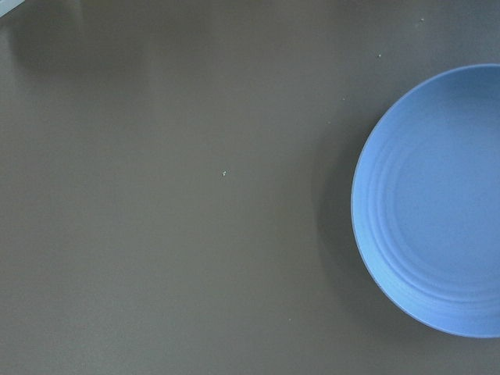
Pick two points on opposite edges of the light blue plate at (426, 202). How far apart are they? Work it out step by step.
Physical size: about 20.0 cm
Opposite edges: (425, 81), (425, 323)
Size in the image = 323 - 81 = 242 px
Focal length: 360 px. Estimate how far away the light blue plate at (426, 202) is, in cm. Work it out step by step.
Depth = focal length * physical size / size in the image = 360 * 20.0 / 242 = 29.8 cm
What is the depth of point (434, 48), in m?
0.323
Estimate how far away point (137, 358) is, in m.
0.339
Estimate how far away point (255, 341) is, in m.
0.337
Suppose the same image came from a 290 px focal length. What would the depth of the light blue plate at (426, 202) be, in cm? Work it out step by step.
Depth = focal length * physical size / size in the image = 290 * 20.0 / 242 = 24.0 cm
